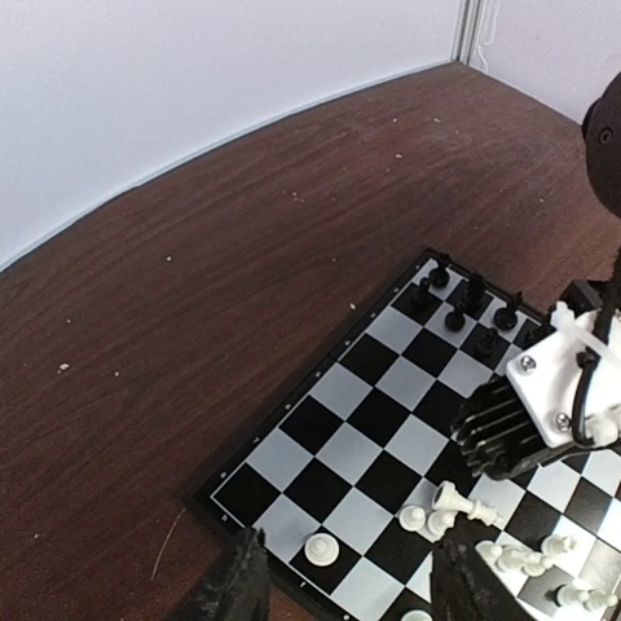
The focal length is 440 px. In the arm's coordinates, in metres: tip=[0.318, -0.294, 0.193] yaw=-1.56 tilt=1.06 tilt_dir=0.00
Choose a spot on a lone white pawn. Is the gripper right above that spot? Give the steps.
Lone white pawn: at (322, 549)
Going straight down, the gripper lands at: (342, 580)
Gap right in the picture ≈ -0.012 m
Gap up in the picture ≈ 0.018 m
Picture right, in the arm's axes = (cos(yaw), sin(yaw)) = (cos(-1.56), sin(-1.56)) = (0.011, -1.000)
Picture up, in the arm's axes = (-sin(yaw), cos(yaw)) = (1.000, 0.011)
Move = gap right × picture right + gap up × picture up = -0.012 × (0.011, -1.000) + 0.018 × (1.000, 0.011) = (0.018, 0.012) m
Target = tip + move = (0.318, -0.294) + (0.018, 0.012) = (0.336, -0.282) m
Distance to move = √(0.018² + 0.012²) = 0.022 m
Lined up (within 0.02 m)? 0.022 ≥ 0.02, so no
